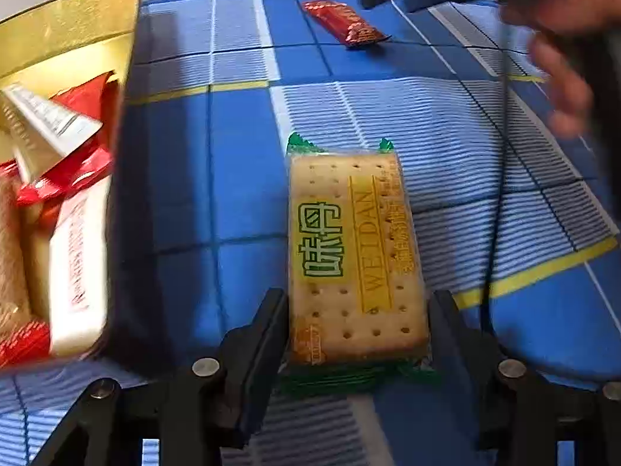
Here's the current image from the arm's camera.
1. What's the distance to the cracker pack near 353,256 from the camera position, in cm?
approximately 12 centimeters
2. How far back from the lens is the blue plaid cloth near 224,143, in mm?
approximately 176 millimeters
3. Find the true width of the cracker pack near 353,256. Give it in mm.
approximately 45 millimeters
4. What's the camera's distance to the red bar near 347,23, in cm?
approximately 25 centimeters
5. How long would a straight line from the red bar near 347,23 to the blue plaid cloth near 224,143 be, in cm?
approximately 14 centimeters
